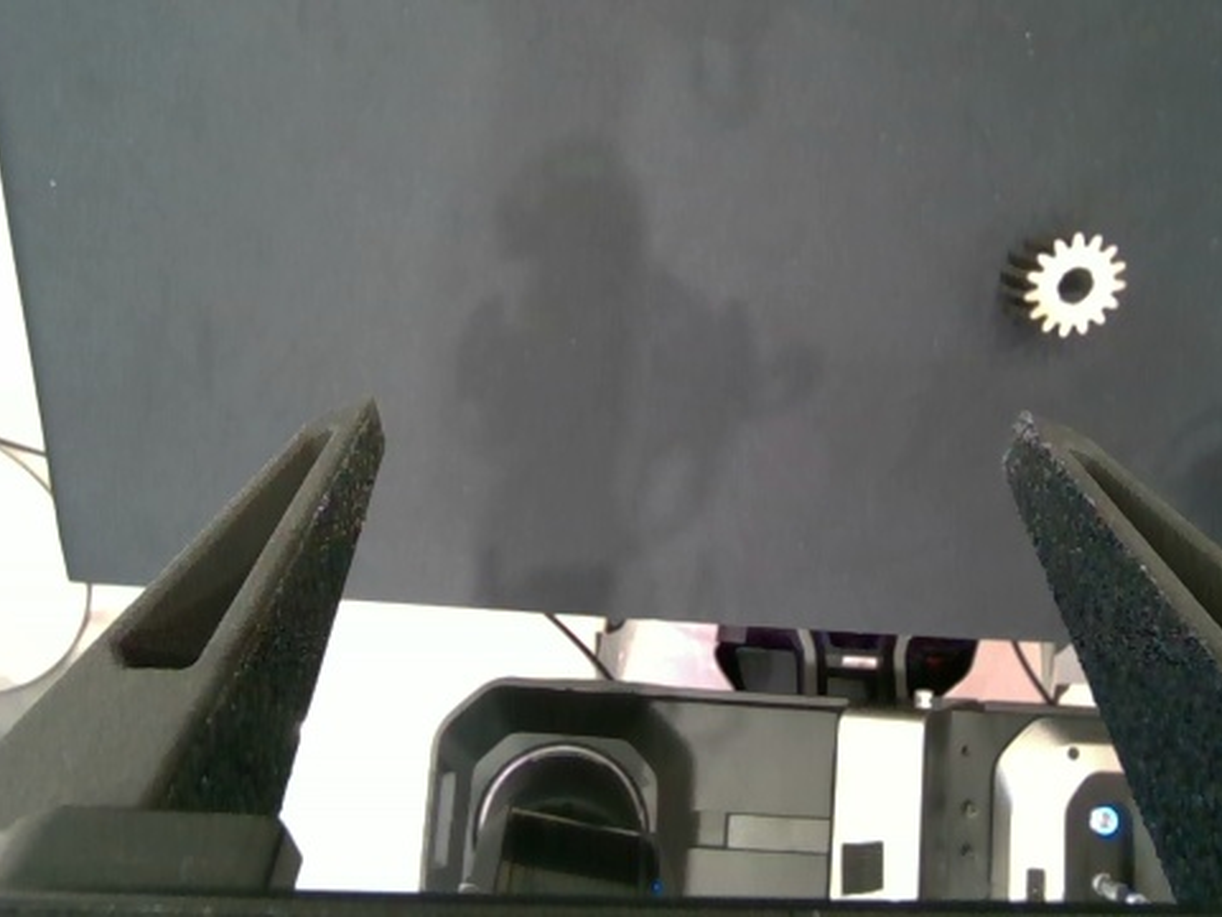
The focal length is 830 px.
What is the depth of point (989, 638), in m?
0.423
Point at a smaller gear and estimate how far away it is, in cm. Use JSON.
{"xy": [1065, 278], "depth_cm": 34.9}
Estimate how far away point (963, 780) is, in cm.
51.0
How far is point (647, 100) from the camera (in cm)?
33.4
